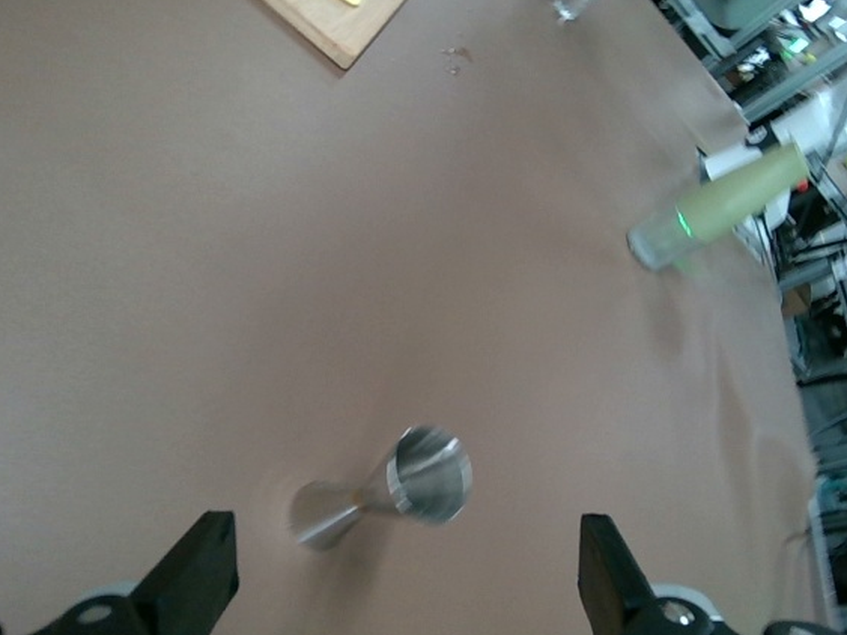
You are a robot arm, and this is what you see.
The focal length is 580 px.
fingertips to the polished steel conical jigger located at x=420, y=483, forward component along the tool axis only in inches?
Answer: 4.9 in
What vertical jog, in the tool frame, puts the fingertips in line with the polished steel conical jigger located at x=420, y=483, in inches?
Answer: down by 1.6 in
